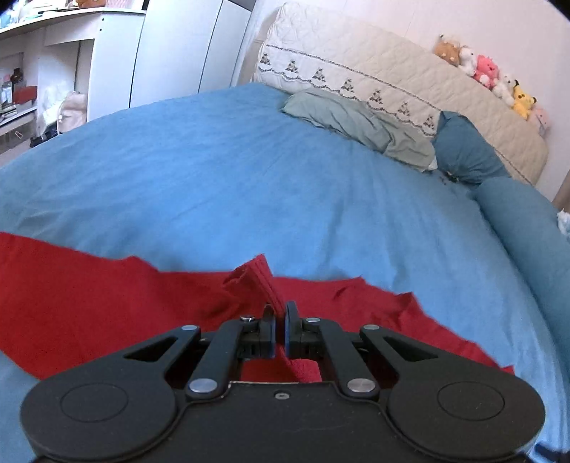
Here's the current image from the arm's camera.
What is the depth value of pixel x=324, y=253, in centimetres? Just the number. 35.0
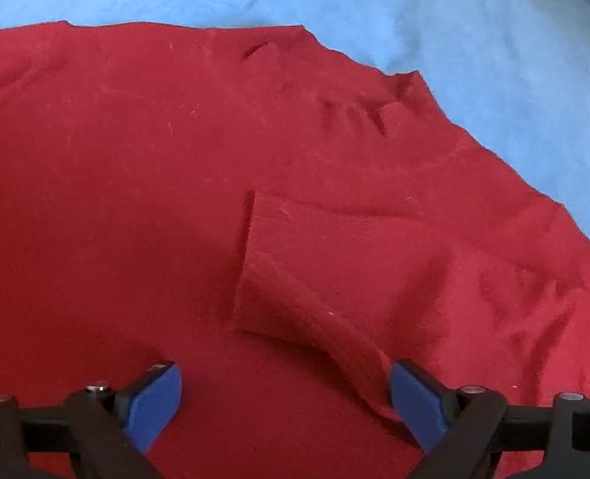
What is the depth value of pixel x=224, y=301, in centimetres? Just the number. 16.4
